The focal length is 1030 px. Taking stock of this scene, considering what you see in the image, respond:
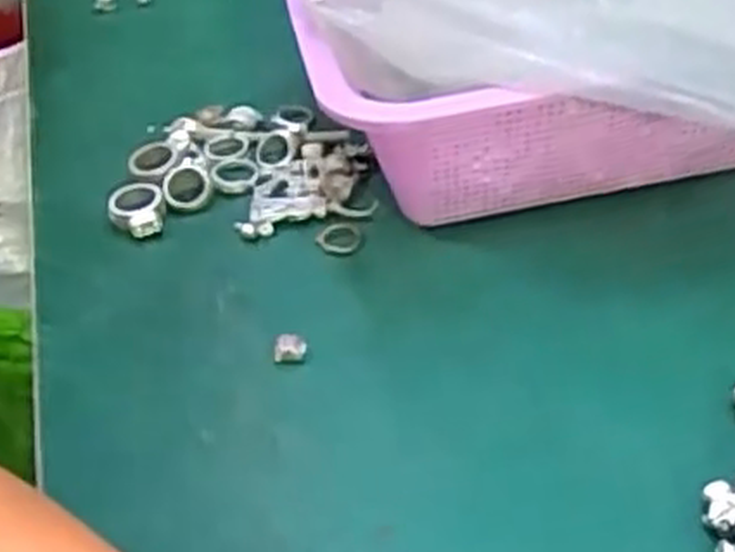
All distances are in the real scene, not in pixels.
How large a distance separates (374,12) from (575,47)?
3.49 inches

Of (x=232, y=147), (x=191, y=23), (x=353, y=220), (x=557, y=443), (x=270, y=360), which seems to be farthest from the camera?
(x=191, y=23)

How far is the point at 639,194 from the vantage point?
46.3cm

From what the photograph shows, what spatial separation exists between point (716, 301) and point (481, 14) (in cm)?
14.6

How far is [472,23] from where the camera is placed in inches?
15.49

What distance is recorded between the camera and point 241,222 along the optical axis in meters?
0.469

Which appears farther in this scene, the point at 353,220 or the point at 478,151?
the point at 353,220

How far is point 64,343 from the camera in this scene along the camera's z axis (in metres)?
0.426

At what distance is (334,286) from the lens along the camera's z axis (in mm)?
435

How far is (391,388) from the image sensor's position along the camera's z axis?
392 millimetres

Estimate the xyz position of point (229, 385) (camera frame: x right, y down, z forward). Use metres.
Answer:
(-0.054, 0.042, 0.402)

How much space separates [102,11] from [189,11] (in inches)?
2.28

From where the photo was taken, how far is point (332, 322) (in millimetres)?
419

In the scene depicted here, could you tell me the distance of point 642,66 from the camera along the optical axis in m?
0.351

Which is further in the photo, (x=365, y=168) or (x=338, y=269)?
(x=365, y=168)

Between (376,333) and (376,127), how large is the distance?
0.276 ft

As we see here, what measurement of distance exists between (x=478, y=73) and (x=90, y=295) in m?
0.192

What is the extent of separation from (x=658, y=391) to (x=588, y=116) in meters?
0.114

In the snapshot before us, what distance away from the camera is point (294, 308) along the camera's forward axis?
425mm

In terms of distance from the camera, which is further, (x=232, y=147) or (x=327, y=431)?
(x=232, y=147)

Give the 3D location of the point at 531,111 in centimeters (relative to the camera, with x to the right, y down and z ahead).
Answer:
(6.4, -6.4, 40.0)

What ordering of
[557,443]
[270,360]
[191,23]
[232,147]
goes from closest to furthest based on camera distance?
[557,443]
[270,360]
[232,147]
[191,23]

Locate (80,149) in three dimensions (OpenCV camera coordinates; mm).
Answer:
(-147, -65, 528)
